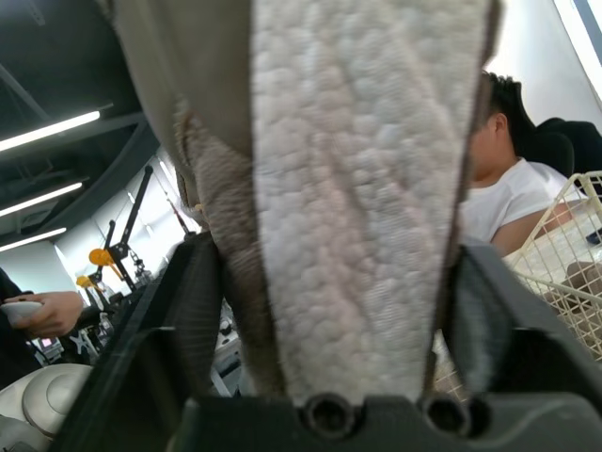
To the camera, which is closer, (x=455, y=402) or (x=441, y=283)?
(x=455, y=402)

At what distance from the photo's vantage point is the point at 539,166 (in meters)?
0.909

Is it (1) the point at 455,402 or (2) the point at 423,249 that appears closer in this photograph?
(1) the point at 455,402

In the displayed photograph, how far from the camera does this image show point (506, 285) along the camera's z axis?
70 mm

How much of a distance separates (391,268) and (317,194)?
22 millimetres

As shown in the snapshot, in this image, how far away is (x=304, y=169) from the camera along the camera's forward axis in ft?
0.240

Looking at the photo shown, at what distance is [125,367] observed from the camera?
0.063 metres

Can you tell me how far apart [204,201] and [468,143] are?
0.189 ft

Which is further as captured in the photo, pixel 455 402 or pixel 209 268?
pixel 209 268

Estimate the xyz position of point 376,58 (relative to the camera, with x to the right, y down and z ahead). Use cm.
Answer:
(1.4, -3.0, 6.5)

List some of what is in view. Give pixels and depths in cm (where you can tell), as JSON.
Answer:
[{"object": "shoe", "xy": [357, 188], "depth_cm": 7.2}, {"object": "person", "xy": [503, 188], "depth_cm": 89.8}, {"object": "basket", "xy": [564, 245]}]

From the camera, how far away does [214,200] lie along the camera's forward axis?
0.083 m

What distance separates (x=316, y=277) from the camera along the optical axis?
0.249 ft

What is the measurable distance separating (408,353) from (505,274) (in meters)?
0.027

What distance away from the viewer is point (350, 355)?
7.8 cm

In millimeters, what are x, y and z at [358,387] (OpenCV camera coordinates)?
(12, 34, 77)

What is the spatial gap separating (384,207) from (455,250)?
1.9 centimetres

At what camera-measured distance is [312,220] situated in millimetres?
73
